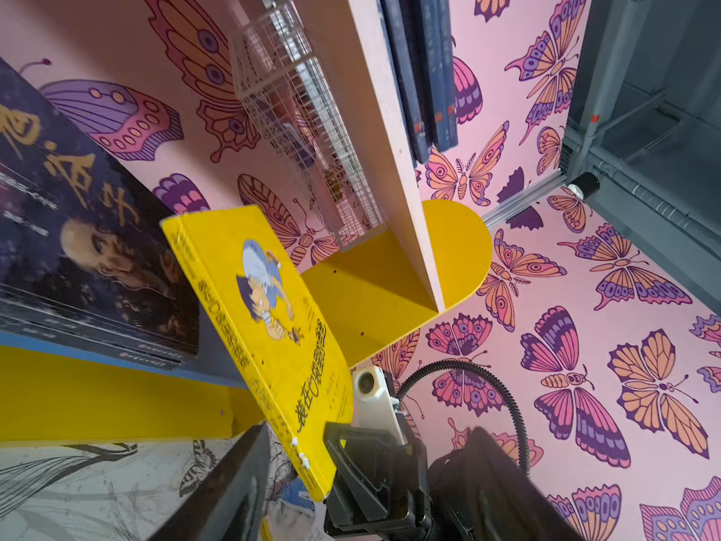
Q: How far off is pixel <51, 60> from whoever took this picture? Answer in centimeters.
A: I'd say 35.1 centimeters.
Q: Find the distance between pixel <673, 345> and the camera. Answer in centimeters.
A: Roughly 65.4 centimeters from the viewpoint.
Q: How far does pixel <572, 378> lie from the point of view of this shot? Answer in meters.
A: 0.690 meters, roughly.
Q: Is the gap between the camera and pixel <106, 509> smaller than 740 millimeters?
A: Yes.
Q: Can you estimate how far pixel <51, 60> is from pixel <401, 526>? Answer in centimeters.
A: The distance is about 56.8 centimeters.
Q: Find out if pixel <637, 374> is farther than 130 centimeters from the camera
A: No.
